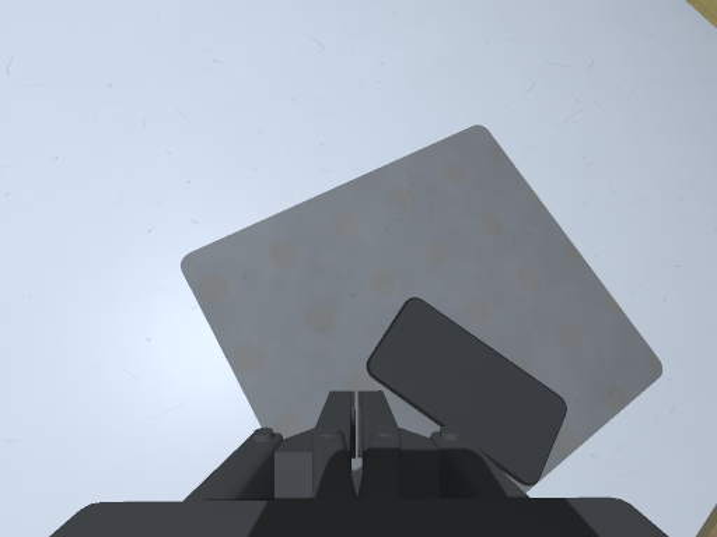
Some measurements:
Prompt: For this image, determine the depth of pixel (241, 304). Measure in centimetres. Leave out the unit.
Response: 29.0

Prompt: If you stretched a string from the phone seen at (469, 389) straight to pixel (181, 171), how long would it be in centimetres? Leave out the unit.
Response: 28.0

Prompt: How much distance separates the camera from the phone seen at (469, 389) in centimetres? Leave out the unit.
Response: 29.0

